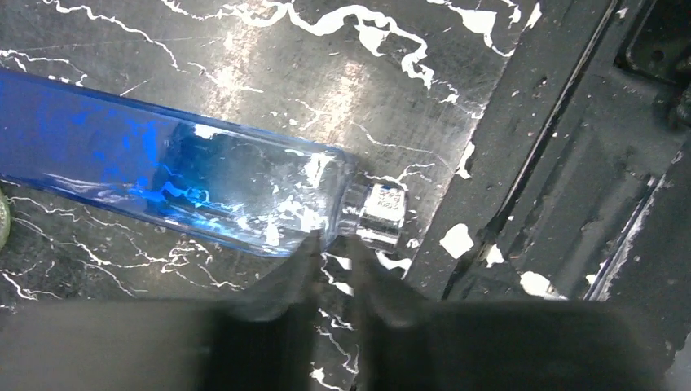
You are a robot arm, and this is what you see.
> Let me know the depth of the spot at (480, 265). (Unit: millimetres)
I'd say 218 millimetres.
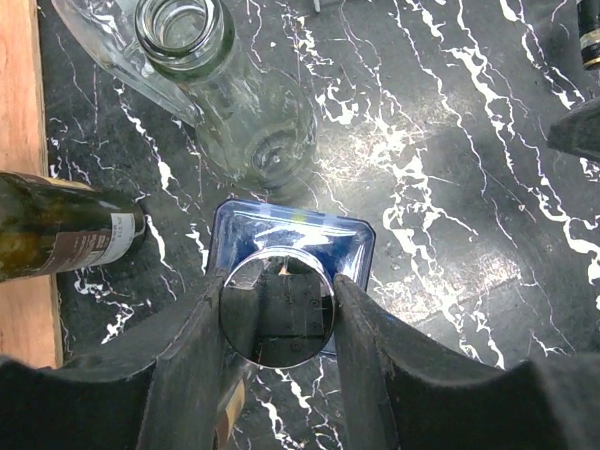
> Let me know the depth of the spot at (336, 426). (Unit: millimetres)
I'd say 91 millimetres.
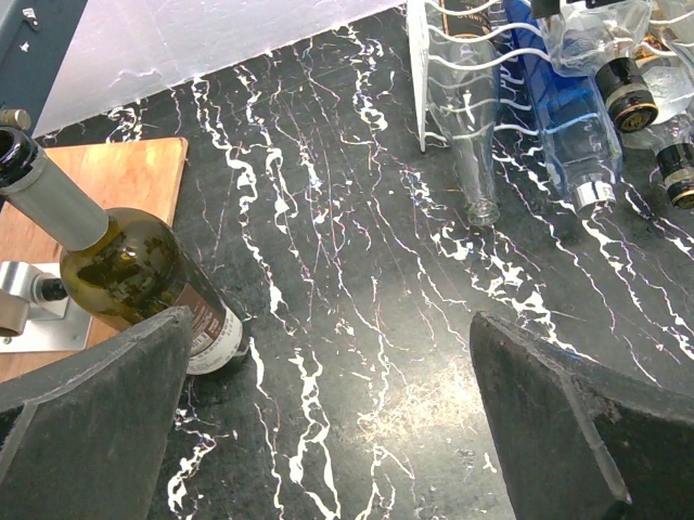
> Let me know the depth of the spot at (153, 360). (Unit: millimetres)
I'd say 117 millimetres.
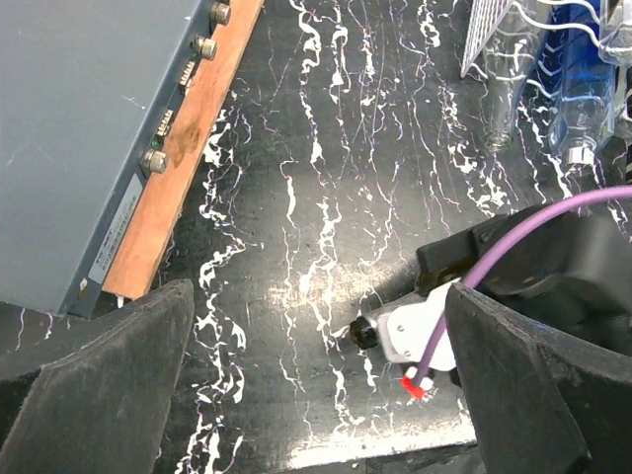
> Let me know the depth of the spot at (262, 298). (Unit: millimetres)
I'd say 463 millimetres.
